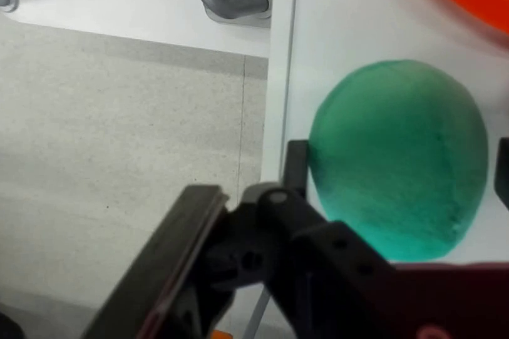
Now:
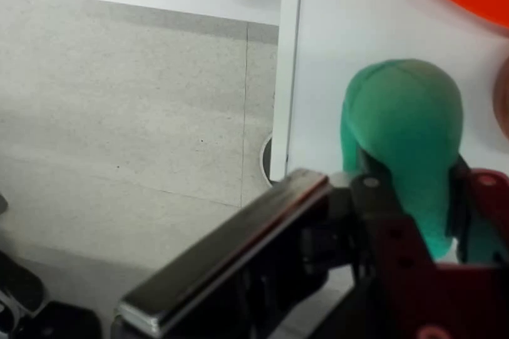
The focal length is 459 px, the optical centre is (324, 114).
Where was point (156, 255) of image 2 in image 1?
hidden
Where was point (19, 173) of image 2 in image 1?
[4, 213]
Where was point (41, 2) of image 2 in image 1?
[36, 37]
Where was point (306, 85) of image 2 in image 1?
[300, 116]
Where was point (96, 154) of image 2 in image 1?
[85, 193]
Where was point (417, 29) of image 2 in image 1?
[428, 51]
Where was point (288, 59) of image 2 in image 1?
[280, 86]
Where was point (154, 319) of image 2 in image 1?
on the gripper
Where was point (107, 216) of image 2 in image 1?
[94, 259]
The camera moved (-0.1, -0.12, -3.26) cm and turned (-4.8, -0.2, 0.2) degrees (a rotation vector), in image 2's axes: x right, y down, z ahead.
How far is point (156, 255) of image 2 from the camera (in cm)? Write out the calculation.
Match in image 1: hidden, so can't triangulate
Depth by eye ≈ 140.9 cm
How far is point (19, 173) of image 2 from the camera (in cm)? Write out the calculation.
Match in image 1: (4, 213)
Lens distortion: small
With the camera's turn undone = (4, 213) rotated by (4.8, 0.2, -0.2) degrees = (11, 174)
Shift in x = 11 - 19 = -8 px, too small to triangulate
Depth by eye ≈ 140.8 cm
